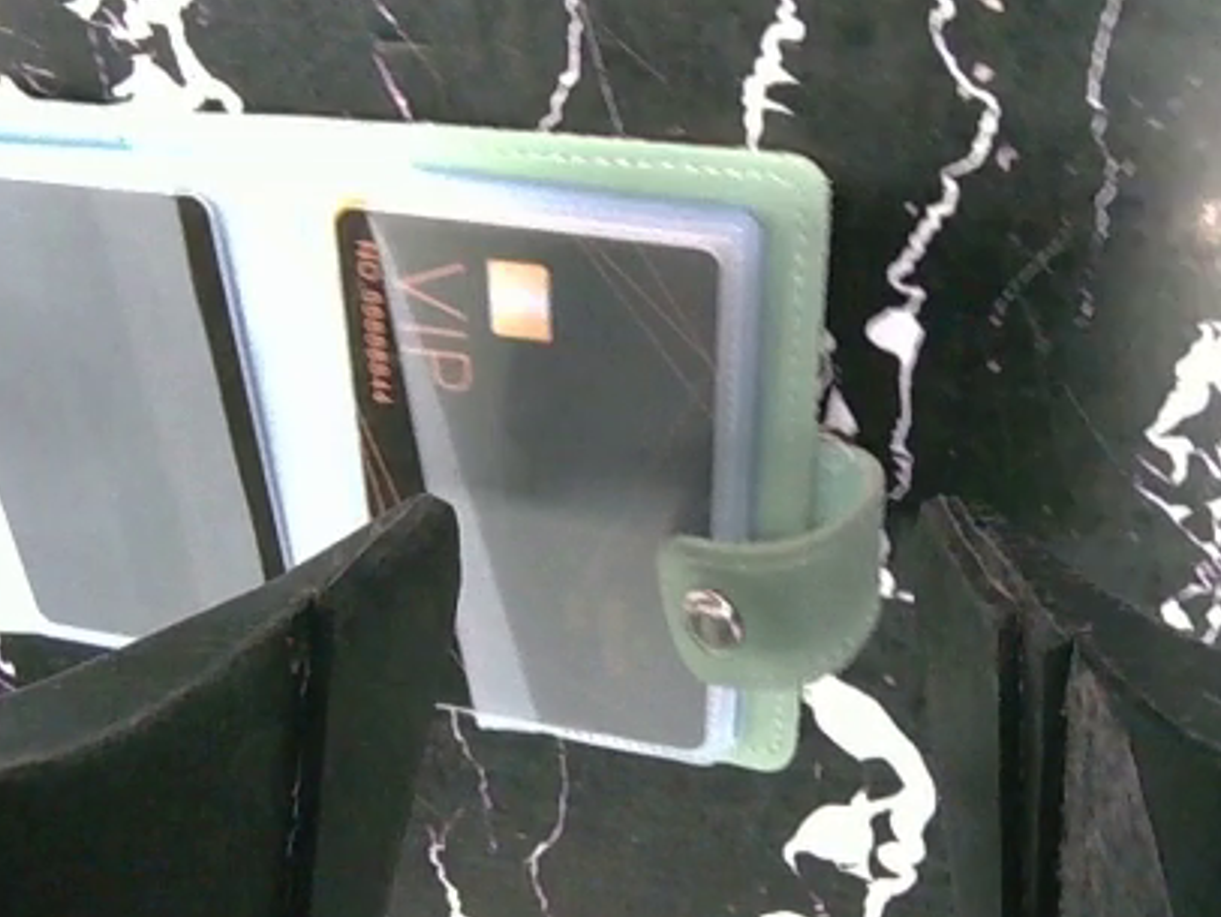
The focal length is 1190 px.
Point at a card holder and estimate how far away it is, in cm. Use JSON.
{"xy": [768, 611], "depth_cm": 16.1}
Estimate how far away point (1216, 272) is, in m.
0.147
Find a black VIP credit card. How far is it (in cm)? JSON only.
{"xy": [554, 359], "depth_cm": 16.3}
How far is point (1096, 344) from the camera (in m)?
0.155
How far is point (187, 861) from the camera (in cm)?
7.3
